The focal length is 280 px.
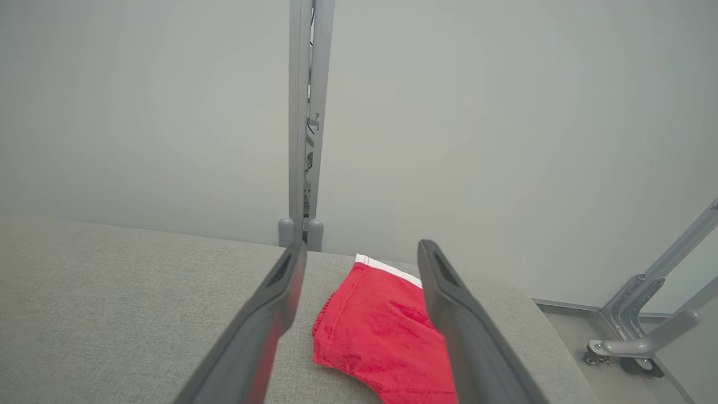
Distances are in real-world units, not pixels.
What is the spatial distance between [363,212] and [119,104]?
567 millimetres

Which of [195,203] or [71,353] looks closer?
[71,353]

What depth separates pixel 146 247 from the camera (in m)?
0.38

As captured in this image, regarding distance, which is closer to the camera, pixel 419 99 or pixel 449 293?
pixel 449 293

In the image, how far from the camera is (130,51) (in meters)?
0.49

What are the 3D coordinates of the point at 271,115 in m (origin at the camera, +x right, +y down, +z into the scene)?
(-0.176, -0.221, 0.559)

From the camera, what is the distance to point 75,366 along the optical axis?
23.2cm

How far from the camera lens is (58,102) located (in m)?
0.54

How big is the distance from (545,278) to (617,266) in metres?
0.19

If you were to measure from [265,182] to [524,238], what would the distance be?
66.8 cm

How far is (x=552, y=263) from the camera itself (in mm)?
751

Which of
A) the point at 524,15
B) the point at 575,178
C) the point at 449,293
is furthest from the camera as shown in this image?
the point at 575,178

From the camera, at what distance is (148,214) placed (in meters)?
0.70

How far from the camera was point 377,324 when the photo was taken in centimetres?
26.6

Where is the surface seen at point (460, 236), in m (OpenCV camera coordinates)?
(0.269, 0.031, 0.723)

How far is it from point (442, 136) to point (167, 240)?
52.9 cm

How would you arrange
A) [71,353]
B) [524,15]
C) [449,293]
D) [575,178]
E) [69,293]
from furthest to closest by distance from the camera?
[575,178] → [524,15] → [69,293] → [71,353] → [449,293]

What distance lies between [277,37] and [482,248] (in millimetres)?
672

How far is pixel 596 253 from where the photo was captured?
0.72 metres

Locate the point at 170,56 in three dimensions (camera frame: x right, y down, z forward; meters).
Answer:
(-0.348, -0.312, 0.497)

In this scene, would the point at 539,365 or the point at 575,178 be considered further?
the point at 575,178

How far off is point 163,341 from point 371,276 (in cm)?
22.1

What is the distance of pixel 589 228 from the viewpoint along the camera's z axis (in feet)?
2.22
